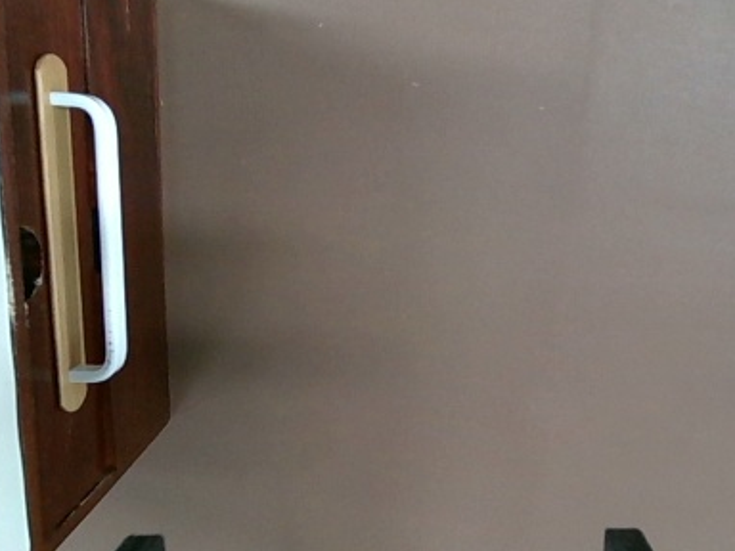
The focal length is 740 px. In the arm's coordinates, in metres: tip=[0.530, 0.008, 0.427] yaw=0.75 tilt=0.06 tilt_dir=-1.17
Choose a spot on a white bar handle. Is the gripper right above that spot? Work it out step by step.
White bar handle: at (96, 108)
Going straight down, the gripper lands at: (427, 220)
Offset right in the image ≈ -0.179 m
Offset up in the image ≈ 0.088 m
Image right, in the arm's axes = (cos(yaw), sin(yaw)) = (cos(0.75), sin(0.75)) = (0.732, 0.682)
Image up, in the arm's axes = (-sin(yaw), cos(yaw)) = (-0.682, 0.732)
Move = offset right · image right + offset up · image up = -0.179 · (0.732, 0.682) + 0.088 · (-0.682, 0.732) = (-0.191, -0.058) m
Target = tip + move = (0.530, 0.008) + (-0.191, -0.058) = (0.339, -0.050) m
Length of the move = √((-0.191)² + (-0.058)²) = 0.200 m
Lined up (within 0.02 m)? 0.200 ≥ 0.02, so no
